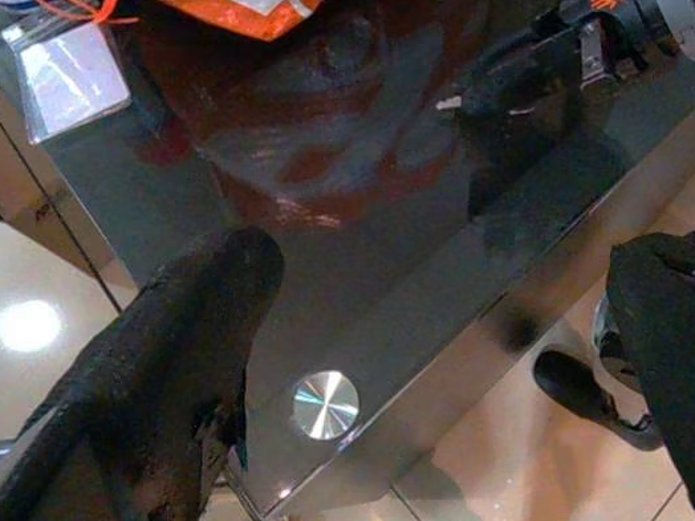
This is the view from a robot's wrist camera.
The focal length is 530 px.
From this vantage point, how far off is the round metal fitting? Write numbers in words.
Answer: Two hundred fifteen millimetres.
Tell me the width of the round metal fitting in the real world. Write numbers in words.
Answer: Twenty-seven millimetres.
